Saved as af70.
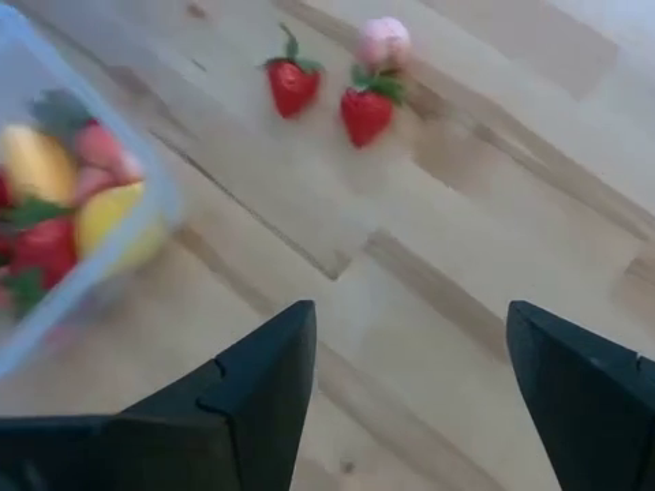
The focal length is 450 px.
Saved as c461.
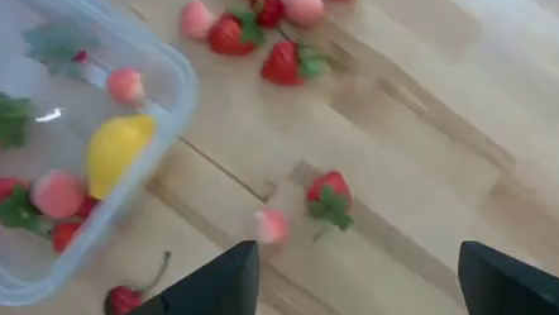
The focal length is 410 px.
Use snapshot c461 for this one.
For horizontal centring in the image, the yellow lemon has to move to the right.
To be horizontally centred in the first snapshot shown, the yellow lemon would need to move right.
